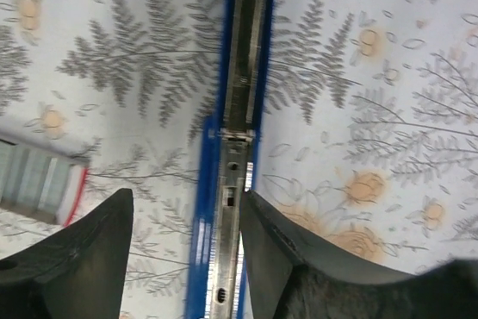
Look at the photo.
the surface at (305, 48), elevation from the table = 0.000 metres.
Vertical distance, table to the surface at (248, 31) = 0.027 metres.
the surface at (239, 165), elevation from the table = 0.029 metres.
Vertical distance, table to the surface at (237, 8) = 0.027 metres.
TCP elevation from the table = 0.065 metres.
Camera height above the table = 0.207 metres.
